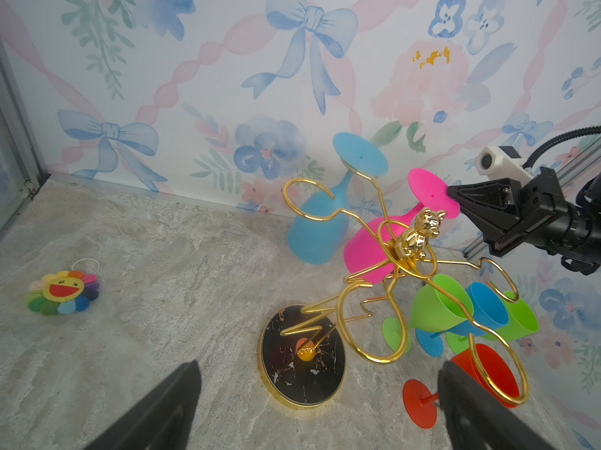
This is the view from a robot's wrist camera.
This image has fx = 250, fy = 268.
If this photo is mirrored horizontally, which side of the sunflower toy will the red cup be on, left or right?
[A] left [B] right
A

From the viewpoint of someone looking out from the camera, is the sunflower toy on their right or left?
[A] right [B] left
B

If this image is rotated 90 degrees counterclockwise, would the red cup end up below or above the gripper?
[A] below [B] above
B

